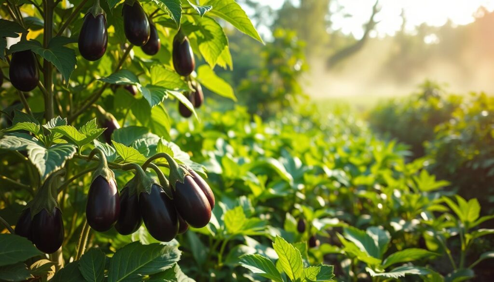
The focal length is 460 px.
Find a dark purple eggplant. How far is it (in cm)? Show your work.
Position in the image: (158, 214)
Edge pixels: (151, 186), (169, 241)
Size in pixels = √((169 - 151)² + (241 - 186)²) = 58 px
Actual size ≈ 10.7 cm
Depth = focal length · actual size / size in pixels = 460 · 10.7 / 58 = 84.9 cm
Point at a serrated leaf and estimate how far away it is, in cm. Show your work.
Position in the image: (49, 157)
Edge pixels: (31, 160), (76, 150)
Size in pixels = √((76 - 31)² + (160 - 150)²) = 46 px
Actual size ≈ 7.8 cm
Depth = focal length · actual size / size in pixels = 460 · 7.8 / 46 = 78.0 cm
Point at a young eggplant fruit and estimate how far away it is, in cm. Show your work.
Position in the image: (102, 196)
Edge pixels: (99, 149), (102, 231)
Size in pixels = √((102 - 99)² + (231 - 149)²) = 82 px
Actual size ≈ 14.7 cm
Depth = focal length · actual size / size in pixels = 460 · 14.7 / 82 = 82.5 cm
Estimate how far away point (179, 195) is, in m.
0.862
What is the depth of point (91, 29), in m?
0.918
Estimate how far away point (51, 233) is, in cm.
85.7
